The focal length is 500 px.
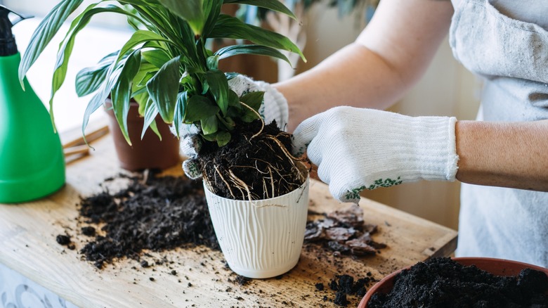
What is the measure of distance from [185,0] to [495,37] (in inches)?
23.4

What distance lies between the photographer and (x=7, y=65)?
1.13m

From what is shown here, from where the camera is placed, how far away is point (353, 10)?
219cm

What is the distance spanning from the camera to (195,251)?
101cm

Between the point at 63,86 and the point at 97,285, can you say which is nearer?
the point at 97,285

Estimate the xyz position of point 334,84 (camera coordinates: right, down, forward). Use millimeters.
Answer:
(134, -156, 1124)

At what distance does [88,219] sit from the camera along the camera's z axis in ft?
3.71

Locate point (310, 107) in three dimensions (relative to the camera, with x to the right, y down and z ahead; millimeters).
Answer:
(80, -102, 1098)

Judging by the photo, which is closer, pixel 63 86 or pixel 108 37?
pixel 108 37

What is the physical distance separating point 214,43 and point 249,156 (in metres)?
1.49

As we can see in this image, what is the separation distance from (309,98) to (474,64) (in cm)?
34

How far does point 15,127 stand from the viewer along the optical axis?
3.77ft

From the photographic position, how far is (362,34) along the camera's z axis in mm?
1237

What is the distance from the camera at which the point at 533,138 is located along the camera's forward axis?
76 cm

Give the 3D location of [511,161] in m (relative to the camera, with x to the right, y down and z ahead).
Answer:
(0.36, 0.01, 0.76)

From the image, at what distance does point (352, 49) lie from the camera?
3.92 ft

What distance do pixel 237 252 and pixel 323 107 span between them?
0.39m

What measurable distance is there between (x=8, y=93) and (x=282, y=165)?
69 cm

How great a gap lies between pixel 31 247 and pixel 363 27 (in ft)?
5.82

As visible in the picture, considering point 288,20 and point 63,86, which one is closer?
point 288,20

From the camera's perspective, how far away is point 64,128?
2.44 m

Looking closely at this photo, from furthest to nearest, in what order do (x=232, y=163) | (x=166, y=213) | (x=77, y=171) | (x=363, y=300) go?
(x=77, y=171) → (x=166, y=213) → (x=232, y=163) → (x=363, y=300)

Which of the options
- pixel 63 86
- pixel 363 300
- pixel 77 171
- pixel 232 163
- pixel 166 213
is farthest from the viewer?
pixel 63 86
